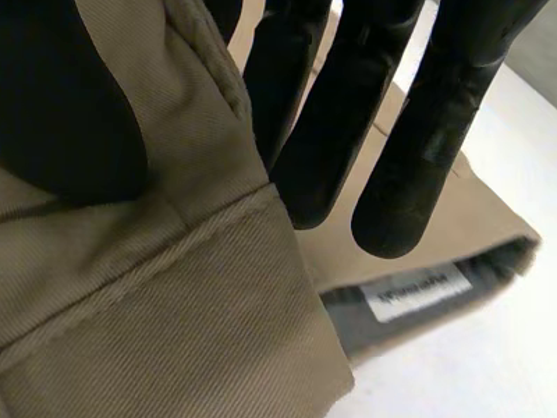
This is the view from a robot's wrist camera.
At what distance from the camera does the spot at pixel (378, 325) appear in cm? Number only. 22.2
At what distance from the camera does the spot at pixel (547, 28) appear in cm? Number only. 61.0
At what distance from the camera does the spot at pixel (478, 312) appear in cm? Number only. 26.9
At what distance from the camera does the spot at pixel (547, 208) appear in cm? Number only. 41.0
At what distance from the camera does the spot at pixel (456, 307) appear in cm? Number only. 25.9
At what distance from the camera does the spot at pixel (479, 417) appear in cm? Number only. 22.0
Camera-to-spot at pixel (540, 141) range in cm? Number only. 51.1
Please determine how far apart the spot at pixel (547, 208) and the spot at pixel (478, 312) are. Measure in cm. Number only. 17.7
